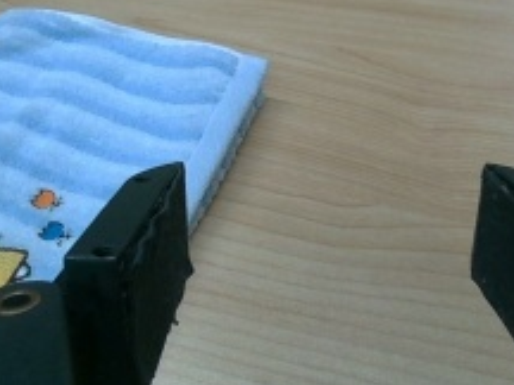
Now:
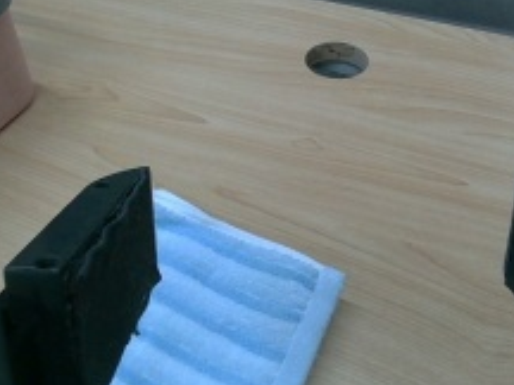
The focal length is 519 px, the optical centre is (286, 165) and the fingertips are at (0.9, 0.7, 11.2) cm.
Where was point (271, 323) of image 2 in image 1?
[189, 109]
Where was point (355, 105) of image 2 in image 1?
out of view
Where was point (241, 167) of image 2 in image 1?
out of view
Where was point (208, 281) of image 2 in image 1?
[120, 84]
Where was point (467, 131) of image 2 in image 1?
out of view
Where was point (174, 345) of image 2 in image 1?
[82, 140]
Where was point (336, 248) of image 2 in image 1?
[261, 51]
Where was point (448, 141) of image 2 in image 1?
out of view
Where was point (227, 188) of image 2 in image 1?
[146, 18]
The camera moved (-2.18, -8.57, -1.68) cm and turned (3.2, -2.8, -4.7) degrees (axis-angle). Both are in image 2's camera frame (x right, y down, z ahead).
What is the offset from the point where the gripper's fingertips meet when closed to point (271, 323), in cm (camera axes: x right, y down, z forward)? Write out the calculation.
Same point in image 1: (189, 109)
Lens distortion: small
Corrected for the turn = (189, 109) rotated by (-3.2, 2.8, 4.7) degrees = (219, 132)
Disparity in y = 132 − 323 = -191 px
Pixels from centre = 132 − 165 = -33 px
Depth = (focal length × move down − pixels from centre × move ahead) / disparity = (519 × (-8.57) − (-33) × (-1.68)) / (-191) = (-4447.83 − 55.44) / (-191) = -4503.27 / (-191) = 23.6 cm
Right of the camera = (x − centre x) × depth / focal length = (271 − 286) × 23.6 / 519 = -0.7 cm
Down from the camera = (y − centre y) × depth / focal length = (323 − 165) × 23.6 / 519 = 7.2 cm
From the fingertips = (right, down, depth) − fingertips = (-0.7, 7.2, 23.6) − (0.9, 0.7, 11.2) = (-1.6, 6.5, 12.4) cm
Between the fingers? no
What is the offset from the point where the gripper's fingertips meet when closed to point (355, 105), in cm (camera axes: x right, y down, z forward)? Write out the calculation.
Same point in image 1: out of view, so can't triangulate
Estimated depth ≈ 36.8 cm
Right of the camera = (x − centre x) × depth / focal length = (355 − 286) × 36.8 / 519 = 4.9 cm
Down from the camera = (y − centre y) × depth / focal length = (105 − 165) × 36.8 / 519 = -4.3 cm
From the fingertips = (right, down, depth) − fingertips = (4.9, -4.3, 36.8) − (0.9, 0.7, 11.2) = (4.0, -5.0, 25.6) cm
Between the fingers? no
